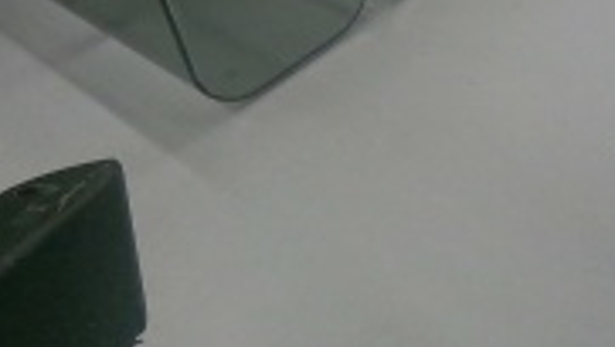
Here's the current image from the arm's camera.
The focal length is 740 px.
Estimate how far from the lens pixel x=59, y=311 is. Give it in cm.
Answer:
7.3 centimeters, roughly.
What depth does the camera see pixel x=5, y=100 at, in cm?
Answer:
Around 22.4 centimeters.
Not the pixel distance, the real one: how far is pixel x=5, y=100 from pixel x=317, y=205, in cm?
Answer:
~10.3 centimeters
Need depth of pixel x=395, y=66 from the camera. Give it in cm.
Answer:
Pixel x=395, y=66 sits about 20.4 centimeters away.
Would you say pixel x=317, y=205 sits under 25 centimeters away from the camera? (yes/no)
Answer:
yes
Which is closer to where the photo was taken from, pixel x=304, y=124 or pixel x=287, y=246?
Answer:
The nearer one is pixel x=287, y=246.
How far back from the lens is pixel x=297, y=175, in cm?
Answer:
Close to 18.2 centimeters.
